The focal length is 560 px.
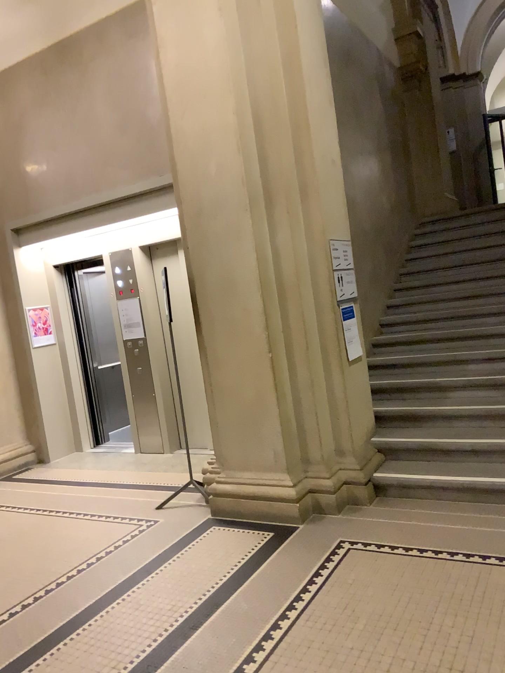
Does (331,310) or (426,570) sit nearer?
(426,570)

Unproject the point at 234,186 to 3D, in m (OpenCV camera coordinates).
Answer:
(-0.11, -0.94, 3.69)

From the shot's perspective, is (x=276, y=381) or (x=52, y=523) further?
(x=52, y=523)

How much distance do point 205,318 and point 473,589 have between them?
2.29m

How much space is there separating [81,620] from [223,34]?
138 inches

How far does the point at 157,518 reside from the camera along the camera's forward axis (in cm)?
406

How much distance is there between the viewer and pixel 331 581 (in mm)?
2852

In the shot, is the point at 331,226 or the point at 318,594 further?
the point at 331,226

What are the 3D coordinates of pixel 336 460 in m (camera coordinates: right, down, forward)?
(0.60, 0.91, 3.90)

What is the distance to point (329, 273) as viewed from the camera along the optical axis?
12.6 ft

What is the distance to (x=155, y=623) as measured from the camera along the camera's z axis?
2.70m

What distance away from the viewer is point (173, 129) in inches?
153

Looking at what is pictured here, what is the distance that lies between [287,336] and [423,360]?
5.27ft

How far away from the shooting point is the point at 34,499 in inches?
191

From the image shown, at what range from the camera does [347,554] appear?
3100 millimetres

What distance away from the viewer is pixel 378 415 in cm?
463

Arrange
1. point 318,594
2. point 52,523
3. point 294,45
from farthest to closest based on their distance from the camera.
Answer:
point 52,523 > point 294,45 > point 318,594

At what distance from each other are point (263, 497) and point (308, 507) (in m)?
0.31

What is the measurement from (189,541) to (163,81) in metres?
3.08

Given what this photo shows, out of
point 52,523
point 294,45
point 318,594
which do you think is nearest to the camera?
point 318,594

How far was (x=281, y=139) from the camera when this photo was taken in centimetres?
378

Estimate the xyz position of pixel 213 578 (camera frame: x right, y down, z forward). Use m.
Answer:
(-0.21, 1.36, 3.06)

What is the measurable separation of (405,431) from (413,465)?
0.39 meters
